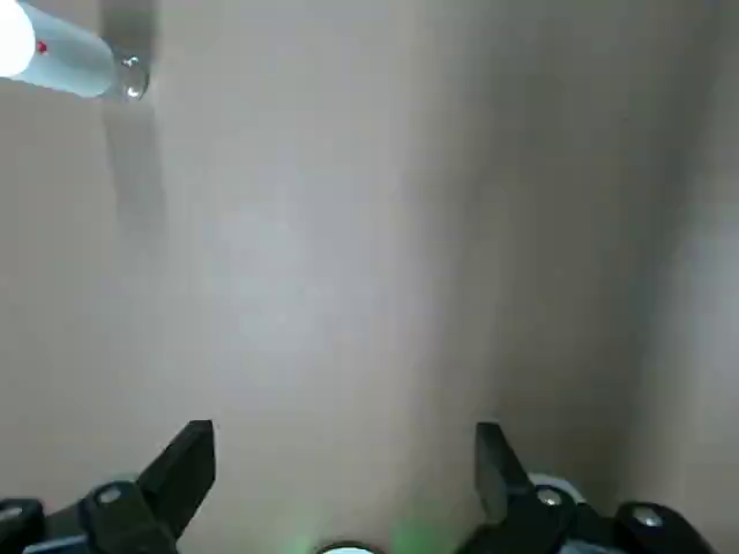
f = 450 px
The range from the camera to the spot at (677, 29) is 19.5 inches.
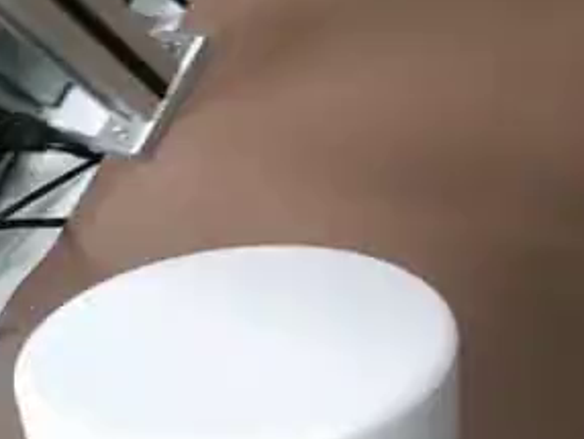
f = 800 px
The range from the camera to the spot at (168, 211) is 16.5 inches.
